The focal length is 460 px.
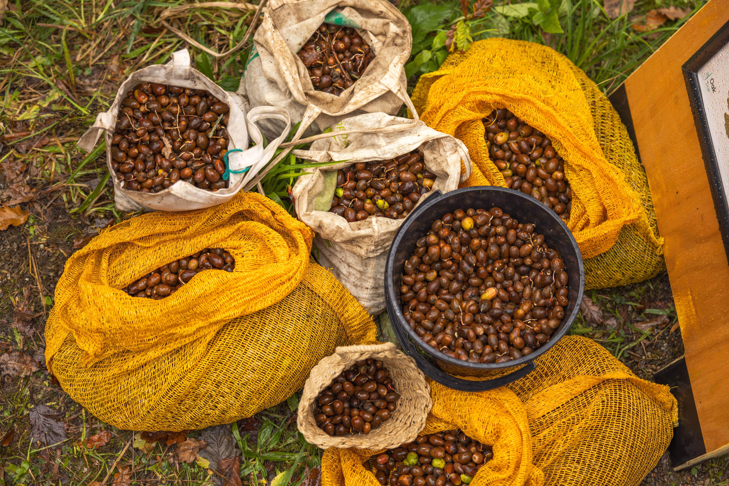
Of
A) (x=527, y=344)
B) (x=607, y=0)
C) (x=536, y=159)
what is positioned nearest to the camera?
(x=527, y=344)

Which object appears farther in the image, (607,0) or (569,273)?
(607,0)

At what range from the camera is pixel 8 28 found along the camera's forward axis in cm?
305

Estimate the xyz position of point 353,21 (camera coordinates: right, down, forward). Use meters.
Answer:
(-0.06, -1.29, 2.69)

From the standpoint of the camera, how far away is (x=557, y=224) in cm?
222

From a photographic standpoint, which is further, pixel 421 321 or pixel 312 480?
pixel 312 480

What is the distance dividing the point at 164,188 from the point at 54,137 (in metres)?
1.28

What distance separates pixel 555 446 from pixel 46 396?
2.81 metres

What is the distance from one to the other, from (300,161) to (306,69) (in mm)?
519

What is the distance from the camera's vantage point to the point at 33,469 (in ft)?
8.52

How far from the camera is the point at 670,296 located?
2893 mm

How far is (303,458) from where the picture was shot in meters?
2.68

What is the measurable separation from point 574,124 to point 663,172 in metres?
0.58

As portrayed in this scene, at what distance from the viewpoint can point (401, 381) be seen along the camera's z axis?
2482 millimetres

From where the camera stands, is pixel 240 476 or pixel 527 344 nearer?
pixel 527 344

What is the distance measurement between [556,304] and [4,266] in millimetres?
3173

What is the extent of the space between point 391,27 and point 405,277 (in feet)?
4.66

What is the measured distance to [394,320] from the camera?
228cm

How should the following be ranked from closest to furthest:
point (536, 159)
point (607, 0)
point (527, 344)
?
point (527, 344), point (536, 159), point (607, 0)

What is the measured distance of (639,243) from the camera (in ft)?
8.70

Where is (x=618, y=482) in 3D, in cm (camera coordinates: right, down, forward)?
(125, 118, 228)

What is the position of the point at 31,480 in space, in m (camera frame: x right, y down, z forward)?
(-1.86, 1.33, 2.58)

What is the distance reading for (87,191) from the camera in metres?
2.94
